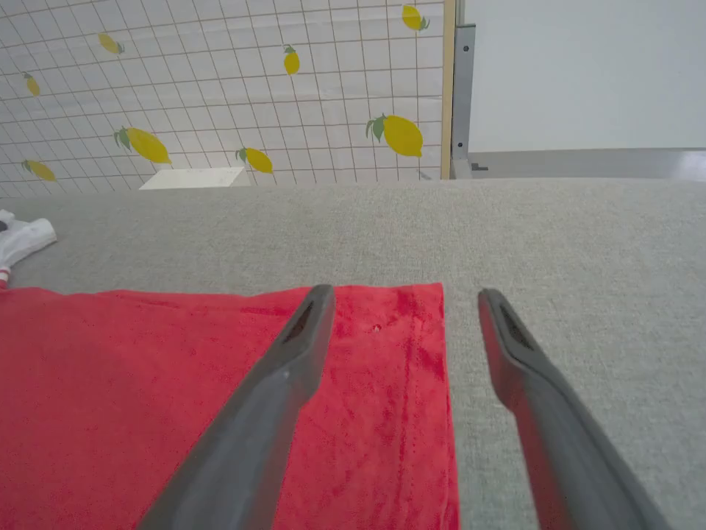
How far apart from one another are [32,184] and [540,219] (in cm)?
127.9

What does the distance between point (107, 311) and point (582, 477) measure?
23.4 cm

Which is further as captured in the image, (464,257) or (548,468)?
(464,257)

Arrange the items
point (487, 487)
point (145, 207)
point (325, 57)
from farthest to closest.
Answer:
point (325, 57)
point (145, 207)
point (487, 487)

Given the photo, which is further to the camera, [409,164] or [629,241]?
[409,164]

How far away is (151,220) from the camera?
1.008 feet

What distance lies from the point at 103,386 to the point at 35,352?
0.054 metres

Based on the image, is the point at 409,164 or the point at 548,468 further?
the point at 409,164

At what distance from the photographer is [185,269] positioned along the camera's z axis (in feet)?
0.804

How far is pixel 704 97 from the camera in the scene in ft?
2.438

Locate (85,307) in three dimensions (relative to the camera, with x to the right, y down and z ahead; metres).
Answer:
(-0.150, 0.024, 0.218)

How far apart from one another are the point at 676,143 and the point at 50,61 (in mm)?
1457

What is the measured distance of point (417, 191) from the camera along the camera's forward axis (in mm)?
305

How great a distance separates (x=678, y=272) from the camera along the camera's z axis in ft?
0.624

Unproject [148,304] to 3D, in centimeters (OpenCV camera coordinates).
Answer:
(-11.3, 2.2, 21.3)

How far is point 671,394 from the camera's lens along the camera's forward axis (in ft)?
0.455

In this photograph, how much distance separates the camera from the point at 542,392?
0.070 meters

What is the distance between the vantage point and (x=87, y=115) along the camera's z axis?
863 millimetres

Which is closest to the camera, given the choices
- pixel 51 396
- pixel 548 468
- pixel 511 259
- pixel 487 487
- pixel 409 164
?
pixel 548 468

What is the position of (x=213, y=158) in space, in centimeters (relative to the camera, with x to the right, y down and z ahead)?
(-32.3, -25.0, 88.5)

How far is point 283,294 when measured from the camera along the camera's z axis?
20.6 cm

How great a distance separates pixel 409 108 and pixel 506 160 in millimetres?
375

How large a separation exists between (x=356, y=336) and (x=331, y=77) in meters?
0.671
